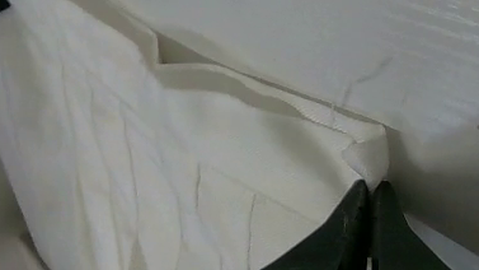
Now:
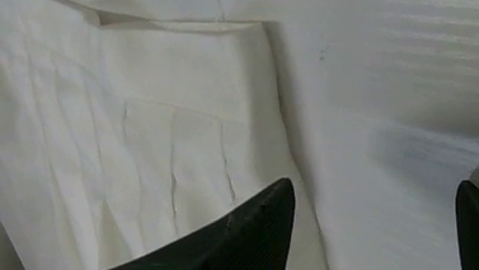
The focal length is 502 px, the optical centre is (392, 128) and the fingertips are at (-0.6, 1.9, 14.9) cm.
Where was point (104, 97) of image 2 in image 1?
[155, 142]
